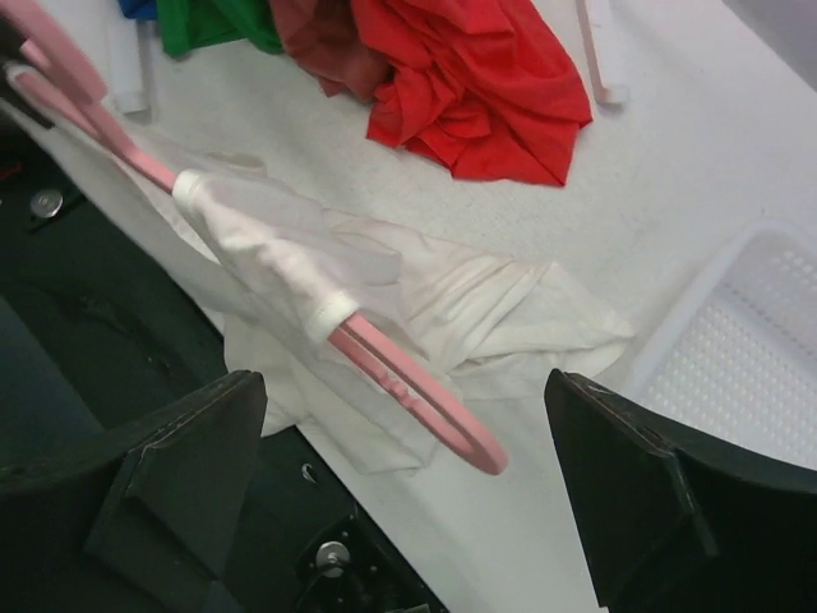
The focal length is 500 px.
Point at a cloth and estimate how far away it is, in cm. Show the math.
Position in the image: (487, 98)
Endpoints: (375, 92), (585, 92)
Apparent size = 585 - 375 = 210 px
Real size ≈ 21.7 cm
Depth = focal length * real size / apparent size = 500 * 21.7 / 210 = 51.7 cm
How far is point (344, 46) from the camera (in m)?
0.499
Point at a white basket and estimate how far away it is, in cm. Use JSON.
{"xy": [728, 367], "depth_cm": 51.6}
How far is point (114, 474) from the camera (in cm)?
7.2
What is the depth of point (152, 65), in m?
0.538
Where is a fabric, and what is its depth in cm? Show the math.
Position in the image: (192, 24)
Endpoints: (160, 28), (273, 28)
Apparent size = 273 - 160 = 113 px
Real size ≈ 11.9 cm
Depth = focal length * real size / apparent size = 500 * 11.9 / 113 = 52.7 cm
